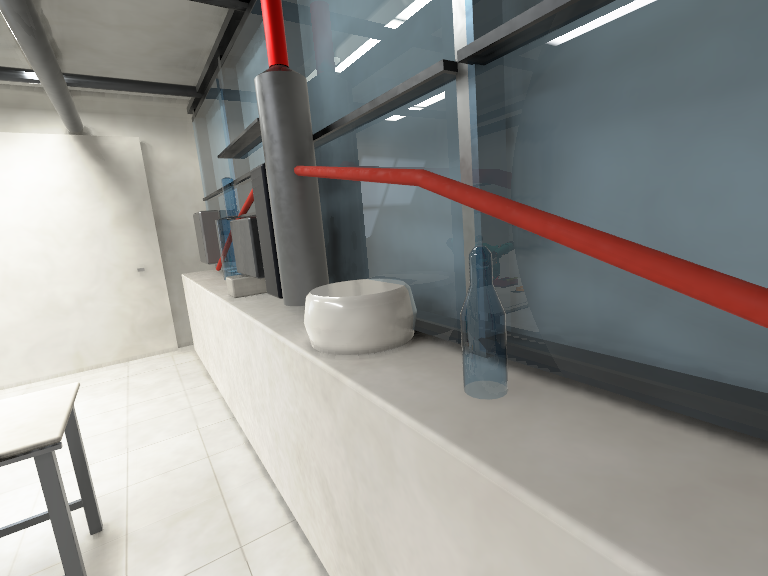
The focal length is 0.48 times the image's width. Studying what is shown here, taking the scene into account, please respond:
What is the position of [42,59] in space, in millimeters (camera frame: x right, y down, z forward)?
(-2475, -1656, 2796)

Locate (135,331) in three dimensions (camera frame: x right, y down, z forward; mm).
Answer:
(-3348, 586, 5198)

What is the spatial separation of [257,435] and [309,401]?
1.287 meters

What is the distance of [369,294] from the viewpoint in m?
1.436

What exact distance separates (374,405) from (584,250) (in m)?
0.677

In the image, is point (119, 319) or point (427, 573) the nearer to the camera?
point (427, 573)

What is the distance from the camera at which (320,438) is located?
1526 millimetres

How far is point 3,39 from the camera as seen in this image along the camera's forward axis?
11.309ft

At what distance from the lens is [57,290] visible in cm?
471.0

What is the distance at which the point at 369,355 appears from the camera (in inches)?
56.22

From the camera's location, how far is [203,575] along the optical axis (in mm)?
1835

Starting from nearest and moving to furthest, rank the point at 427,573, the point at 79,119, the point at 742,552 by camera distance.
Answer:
1. the point at 742,552
2. the point at 427,573
3. the point at 79,119

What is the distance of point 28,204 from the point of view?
4489mm

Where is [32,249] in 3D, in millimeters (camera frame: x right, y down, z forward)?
(-4143, -454, 4547)

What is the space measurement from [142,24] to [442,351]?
3994mm

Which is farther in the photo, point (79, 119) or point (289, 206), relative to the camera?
point (79, 119)

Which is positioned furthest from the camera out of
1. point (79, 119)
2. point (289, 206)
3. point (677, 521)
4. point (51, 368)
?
point (51, 368)

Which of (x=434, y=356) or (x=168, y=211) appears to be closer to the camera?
(x=434, y=356)

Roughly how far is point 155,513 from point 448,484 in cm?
224.6

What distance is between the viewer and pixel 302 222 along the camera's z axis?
195.6 centimetres

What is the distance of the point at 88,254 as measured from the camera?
4.839 metres

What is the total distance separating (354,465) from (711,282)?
109.8 centimetres

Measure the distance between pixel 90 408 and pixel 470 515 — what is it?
4.357 meters
